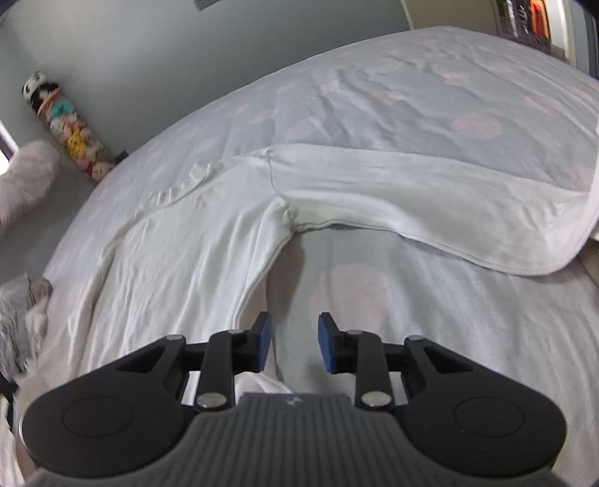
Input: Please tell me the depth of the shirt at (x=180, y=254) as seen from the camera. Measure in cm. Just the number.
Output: 34.9
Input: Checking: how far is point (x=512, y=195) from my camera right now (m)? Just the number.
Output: 0.212
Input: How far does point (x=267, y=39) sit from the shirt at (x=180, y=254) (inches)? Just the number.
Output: 66.0
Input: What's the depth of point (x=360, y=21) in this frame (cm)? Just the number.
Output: 128.8
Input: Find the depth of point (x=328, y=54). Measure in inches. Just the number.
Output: 32.6
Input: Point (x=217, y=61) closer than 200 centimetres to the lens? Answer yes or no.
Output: yes
